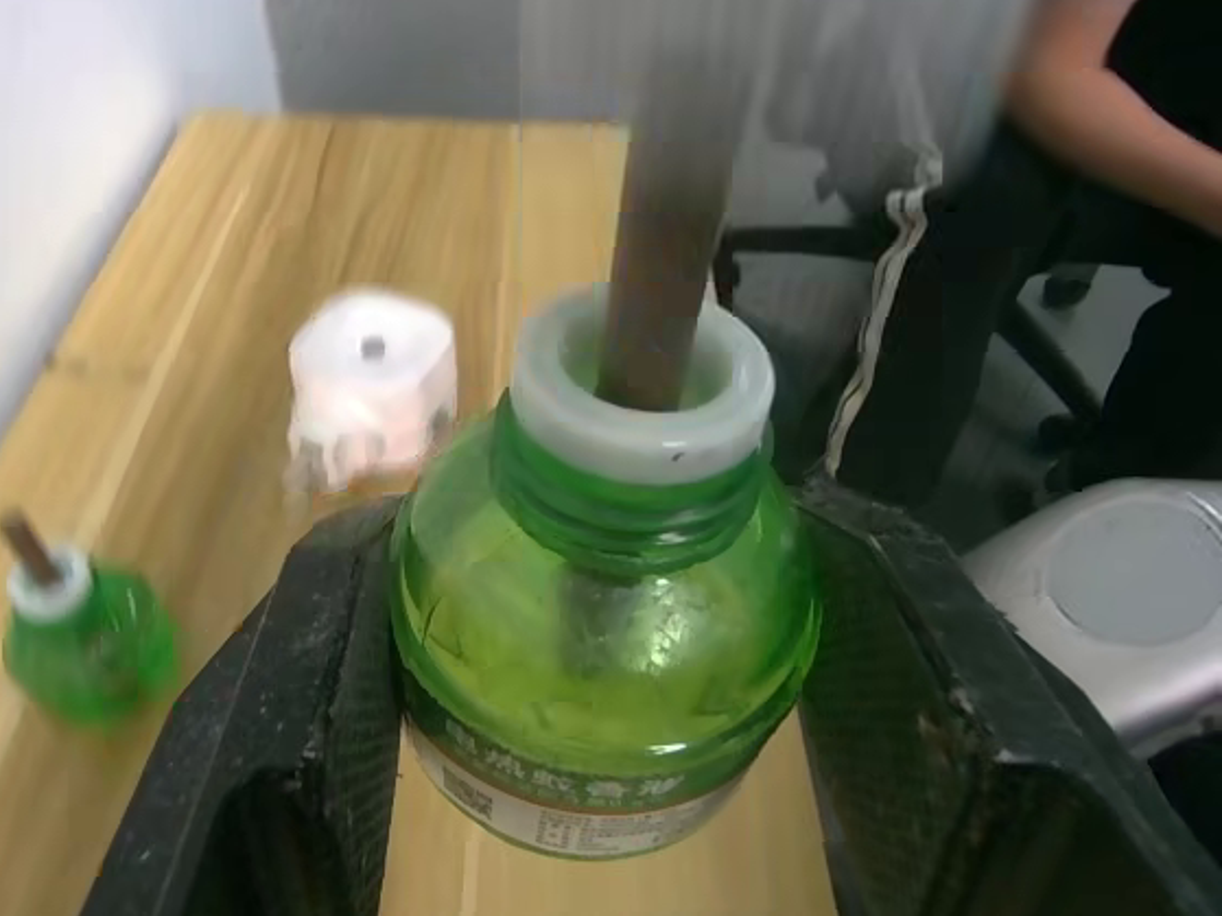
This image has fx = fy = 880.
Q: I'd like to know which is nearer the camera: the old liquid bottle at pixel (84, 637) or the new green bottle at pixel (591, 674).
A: The new green bottle.
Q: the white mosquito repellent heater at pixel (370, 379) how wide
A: 5.9 cm.
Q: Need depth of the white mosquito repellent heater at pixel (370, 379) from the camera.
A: 30.9 cm.
